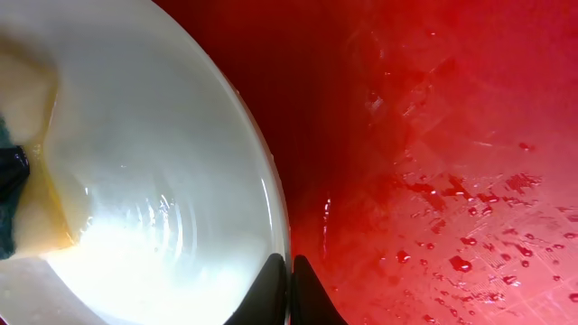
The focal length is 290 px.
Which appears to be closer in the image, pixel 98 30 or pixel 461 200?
pixel 461 200

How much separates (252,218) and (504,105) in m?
0.090

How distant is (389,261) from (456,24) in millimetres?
78

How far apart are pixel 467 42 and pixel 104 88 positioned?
13.4 centimetres

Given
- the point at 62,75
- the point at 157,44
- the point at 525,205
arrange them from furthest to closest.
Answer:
the point at 62,75 > the point at 157,44 > the point at 525,205

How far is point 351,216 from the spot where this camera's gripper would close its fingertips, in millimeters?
30

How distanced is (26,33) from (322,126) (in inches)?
5.29

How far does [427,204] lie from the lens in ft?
0.312

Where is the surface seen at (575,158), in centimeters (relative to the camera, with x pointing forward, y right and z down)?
(8.0, 8.0, -0.1)

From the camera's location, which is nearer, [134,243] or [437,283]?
[437,283]

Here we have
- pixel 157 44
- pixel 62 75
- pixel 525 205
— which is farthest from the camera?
pixel 62 75

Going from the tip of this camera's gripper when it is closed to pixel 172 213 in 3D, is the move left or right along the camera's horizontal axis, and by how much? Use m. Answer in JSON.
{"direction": "left", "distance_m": 0.049}

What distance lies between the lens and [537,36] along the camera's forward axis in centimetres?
7.6

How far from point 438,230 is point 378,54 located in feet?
0.197

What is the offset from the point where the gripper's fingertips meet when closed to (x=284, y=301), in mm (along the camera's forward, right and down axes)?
(-21, 0, 0)

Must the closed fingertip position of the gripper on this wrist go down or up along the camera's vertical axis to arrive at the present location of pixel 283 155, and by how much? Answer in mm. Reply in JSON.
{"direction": "up", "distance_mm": 37}

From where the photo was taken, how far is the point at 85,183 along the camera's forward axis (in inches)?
5.54

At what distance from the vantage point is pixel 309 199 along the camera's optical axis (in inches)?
4.25

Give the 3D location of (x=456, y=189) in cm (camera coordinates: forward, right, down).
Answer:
(9.1, 5.3, 0.9)

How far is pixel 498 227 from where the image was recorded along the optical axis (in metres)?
0.090

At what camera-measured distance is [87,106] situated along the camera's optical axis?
0.129 metres

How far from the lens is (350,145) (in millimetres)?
98

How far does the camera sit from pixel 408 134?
0.300 feet

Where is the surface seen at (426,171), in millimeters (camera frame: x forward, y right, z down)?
(93, 45, 3)

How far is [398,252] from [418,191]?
0.024m

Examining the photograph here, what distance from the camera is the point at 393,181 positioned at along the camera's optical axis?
3.81 inches
